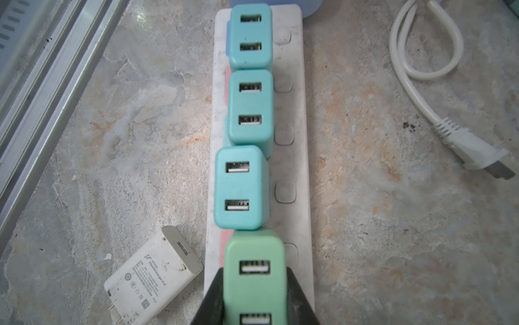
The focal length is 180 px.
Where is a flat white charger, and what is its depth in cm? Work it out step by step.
Pixel: (153, 277)
Edges: (129, 258), (171, 301)
Size in pixels = √((171 − 129)² + (301 − 258)²) = 60 px
True size ≈ 4.6 cm
Depth = focal length × true size ÷ size in pixels = 180 × 4.6 ÷ 60 = 13.8 cm
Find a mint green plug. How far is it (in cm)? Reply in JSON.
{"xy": [254, 278], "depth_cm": 7.7}
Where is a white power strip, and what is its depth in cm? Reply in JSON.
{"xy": [292, 166], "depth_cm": 14.6}
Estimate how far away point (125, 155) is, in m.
0.187
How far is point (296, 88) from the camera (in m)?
0.157
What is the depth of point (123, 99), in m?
0.197
